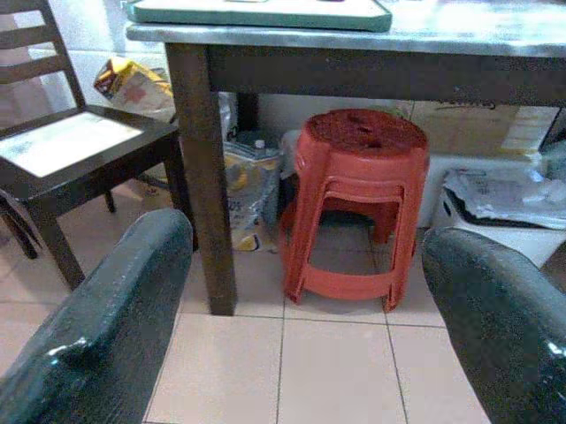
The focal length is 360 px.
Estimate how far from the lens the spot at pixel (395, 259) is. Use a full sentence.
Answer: Seen from the camera, the spot at pixel (395, 259) lies at a depth of 34.0 inches.
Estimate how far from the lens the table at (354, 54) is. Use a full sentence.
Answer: Seen from the camera, the table at (354, 54) lies at a depth of 20.2 inches.
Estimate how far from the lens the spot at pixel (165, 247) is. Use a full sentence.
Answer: Seen from the camera, the spot at pixel (165, 247) lies at a depth of 3.2 inches.
